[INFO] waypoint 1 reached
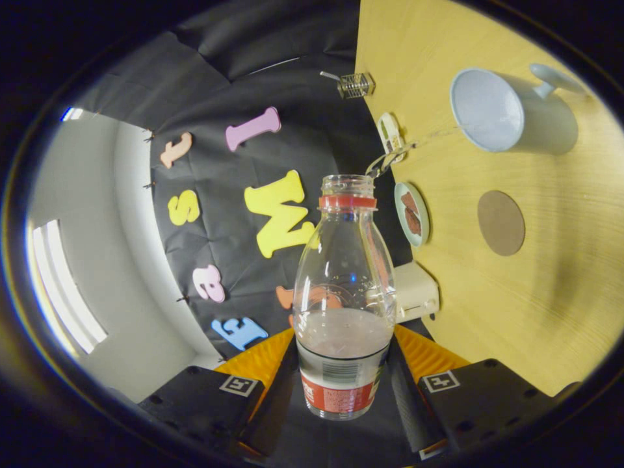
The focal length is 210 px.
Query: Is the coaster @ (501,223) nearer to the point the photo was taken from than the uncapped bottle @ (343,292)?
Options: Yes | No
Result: No
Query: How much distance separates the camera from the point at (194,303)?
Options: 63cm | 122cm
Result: 122cm
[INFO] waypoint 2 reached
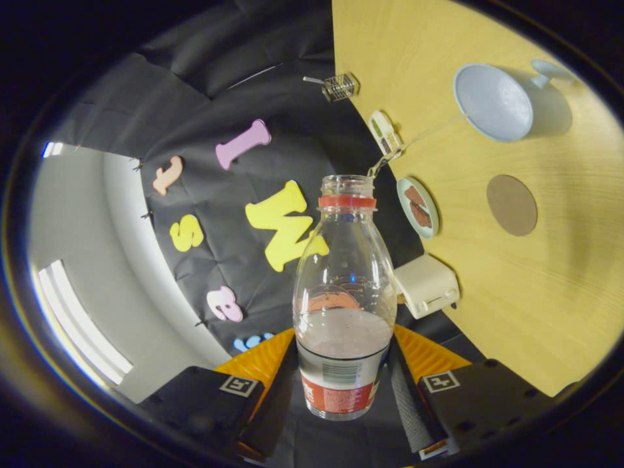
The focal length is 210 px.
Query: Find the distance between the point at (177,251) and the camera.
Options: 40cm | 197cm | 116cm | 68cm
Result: 116cm
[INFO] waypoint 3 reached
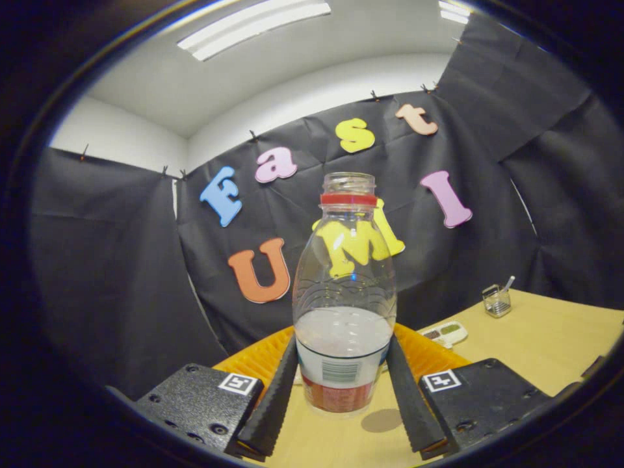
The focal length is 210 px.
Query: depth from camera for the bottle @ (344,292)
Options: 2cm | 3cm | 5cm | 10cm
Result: 10cm
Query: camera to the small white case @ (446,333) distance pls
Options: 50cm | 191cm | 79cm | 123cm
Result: 50cm
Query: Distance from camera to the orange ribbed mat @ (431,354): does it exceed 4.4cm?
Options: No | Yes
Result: Yes
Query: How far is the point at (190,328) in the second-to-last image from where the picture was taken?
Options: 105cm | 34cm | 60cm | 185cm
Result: 185cm
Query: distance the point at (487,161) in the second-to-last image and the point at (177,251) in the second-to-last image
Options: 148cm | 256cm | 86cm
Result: 148cm
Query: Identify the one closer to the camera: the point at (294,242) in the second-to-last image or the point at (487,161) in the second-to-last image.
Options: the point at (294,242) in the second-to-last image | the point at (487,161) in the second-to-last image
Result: the point at (487,161) in the second-to-last image
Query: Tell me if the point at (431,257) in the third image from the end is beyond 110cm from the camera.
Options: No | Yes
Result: No
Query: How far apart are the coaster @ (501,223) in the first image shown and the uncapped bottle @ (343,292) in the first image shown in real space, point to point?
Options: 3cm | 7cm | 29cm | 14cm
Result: 29cm
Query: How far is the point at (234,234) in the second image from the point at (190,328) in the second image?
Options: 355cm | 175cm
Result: 175cm
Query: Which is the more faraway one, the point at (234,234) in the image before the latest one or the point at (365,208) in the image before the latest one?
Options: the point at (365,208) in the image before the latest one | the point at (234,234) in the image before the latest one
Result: the point at (234,234) in the image before the latest one
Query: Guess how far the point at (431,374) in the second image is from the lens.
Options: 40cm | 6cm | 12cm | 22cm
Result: 6cm
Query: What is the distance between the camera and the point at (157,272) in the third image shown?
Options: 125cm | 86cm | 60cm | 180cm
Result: 86cm
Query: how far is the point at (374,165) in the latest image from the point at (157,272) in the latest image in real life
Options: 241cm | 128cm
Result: 128cm
